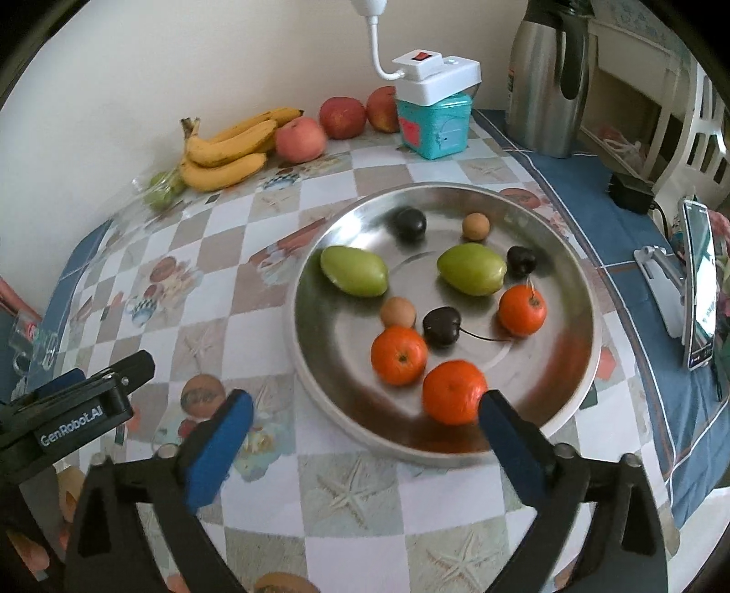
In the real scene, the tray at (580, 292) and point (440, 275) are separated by 11.9 centimetres, point to point.
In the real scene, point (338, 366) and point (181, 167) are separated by 42.6 centimetres, point to point.
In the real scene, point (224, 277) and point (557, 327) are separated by 31.0 centimetres, point to point.
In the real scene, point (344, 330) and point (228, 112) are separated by 46.8 centimetres, point to point.
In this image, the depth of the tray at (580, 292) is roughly 16.8 centimetres.
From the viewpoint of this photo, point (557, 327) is 18.0 centimetres away.
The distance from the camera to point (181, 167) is 34.4 centimetres.
